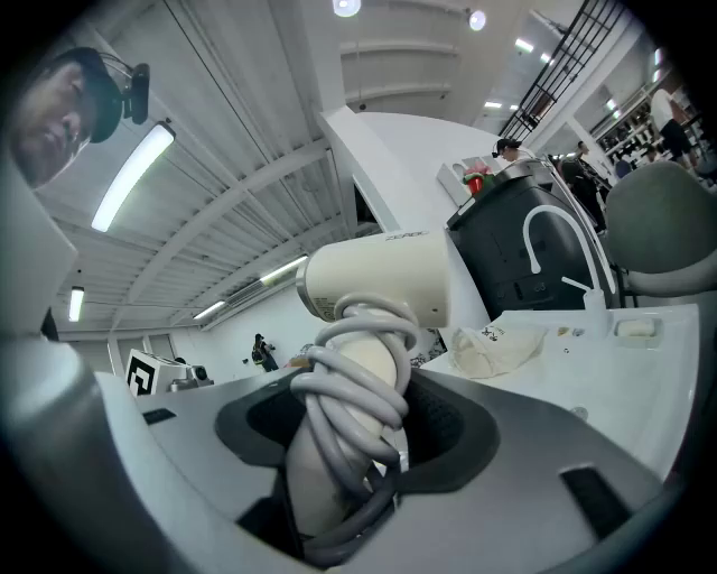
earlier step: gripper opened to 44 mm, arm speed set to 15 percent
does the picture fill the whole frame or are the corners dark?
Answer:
the corners are dark because of the round fisheye view.
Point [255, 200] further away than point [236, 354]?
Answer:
no
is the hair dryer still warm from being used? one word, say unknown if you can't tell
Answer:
unknown
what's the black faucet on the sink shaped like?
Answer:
it's white, not black, with a curved hook-shaped spout
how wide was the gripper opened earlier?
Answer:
the gripper was opened to 44 mm.
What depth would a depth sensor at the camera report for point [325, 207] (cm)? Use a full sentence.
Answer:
Point [325, 207] lies at roughly 290 centimeters from the camera.
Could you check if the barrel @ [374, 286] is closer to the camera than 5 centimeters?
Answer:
no
